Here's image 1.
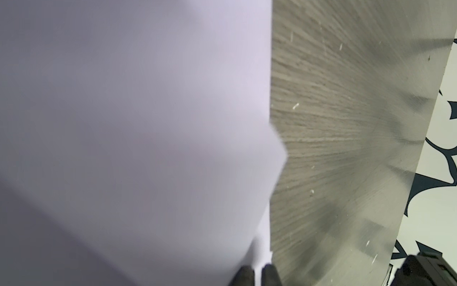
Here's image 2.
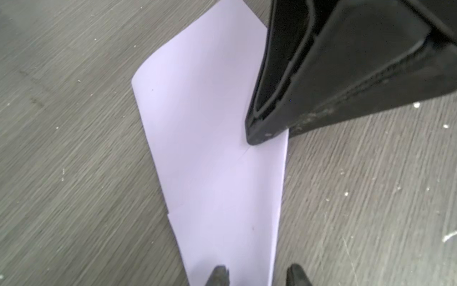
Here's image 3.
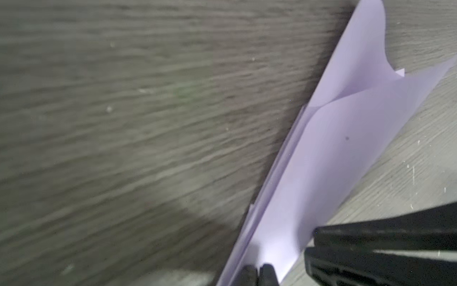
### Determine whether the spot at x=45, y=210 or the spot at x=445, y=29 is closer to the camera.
The spot at x=45, y=210.

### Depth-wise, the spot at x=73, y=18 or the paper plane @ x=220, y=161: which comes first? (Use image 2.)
The paper plane @ x=220, y=161.

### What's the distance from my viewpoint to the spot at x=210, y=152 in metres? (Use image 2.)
0.157 metres.

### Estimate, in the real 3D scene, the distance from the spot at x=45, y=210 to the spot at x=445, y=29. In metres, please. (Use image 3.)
0.252 metres.

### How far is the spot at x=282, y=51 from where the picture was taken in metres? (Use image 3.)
0.089 metres.

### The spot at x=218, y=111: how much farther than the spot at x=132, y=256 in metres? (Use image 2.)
0.035 metres.

